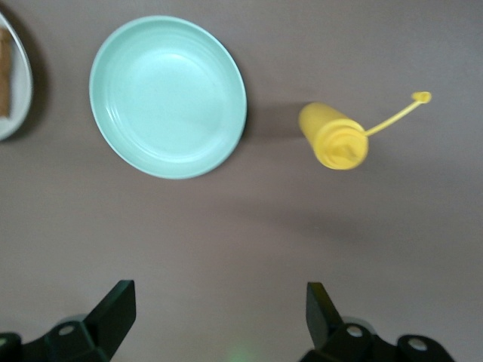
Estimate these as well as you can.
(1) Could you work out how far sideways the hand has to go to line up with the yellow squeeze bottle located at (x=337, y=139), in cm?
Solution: 9.4 to the right
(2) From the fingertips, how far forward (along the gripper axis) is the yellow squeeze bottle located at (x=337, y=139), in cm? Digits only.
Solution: 10.1
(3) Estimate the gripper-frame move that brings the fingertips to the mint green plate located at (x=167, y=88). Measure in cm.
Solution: 8.7 to the left, 15.6 up and 23.9 forward
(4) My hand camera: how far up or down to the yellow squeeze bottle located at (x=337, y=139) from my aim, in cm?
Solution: 8.6 up
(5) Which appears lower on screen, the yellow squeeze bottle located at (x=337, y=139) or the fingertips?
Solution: the fingertips
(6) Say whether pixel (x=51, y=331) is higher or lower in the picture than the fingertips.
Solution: lower
